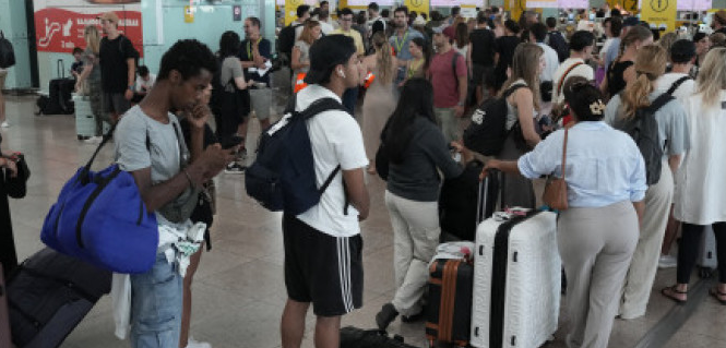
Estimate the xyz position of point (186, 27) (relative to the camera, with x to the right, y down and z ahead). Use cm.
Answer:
(-277, -229, 1189)

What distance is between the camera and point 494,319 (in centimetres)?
394

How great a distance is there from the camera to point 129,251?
107 inches

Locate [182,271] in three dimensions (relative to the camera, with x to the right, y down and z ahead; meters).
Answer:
(-0.73, 0.39, 3.10)

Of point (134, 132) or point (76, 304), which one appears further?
point (76, 304)

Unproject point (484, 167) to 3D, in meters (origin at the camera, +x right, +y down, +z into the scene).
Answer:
(0.68, -0.04, 4.29)

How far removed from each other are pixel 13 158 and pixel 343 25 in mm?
6840

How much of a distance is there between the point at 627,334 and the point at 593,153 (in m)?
1.40

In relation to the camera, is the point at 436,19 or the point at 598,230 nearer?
the point at 598,230

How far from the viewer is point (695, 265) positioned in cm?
554

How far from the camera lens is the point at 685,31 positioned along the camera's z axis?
14.9 m

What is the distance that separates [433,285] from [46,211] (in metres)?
4.22

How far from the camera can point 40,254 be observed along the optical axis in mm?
4013

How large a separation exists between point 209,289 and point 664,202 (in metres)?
2.91

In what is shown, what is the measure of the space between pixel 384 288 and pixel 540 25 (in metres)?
4.82

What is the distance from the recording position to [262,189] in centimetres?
308

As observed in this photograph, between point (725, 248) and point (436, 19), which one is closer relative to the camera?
point (725, 248)

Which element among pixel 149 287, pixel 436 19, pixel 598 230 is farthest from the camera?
pixel 436 19

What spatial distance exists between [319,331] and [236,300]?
1.67m

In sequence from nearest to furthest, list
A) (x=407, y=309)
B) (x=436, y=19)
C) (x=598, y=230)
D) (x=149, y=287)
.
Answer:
(x=149, y=287) < (x=598, y=230) < (x=407, y=309) < (x=436, y=19)

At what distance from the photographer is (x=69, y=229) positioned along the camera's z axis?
2.73 m

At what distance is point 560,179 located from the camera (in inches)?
143

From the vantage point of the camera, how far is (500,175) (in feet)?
15.0
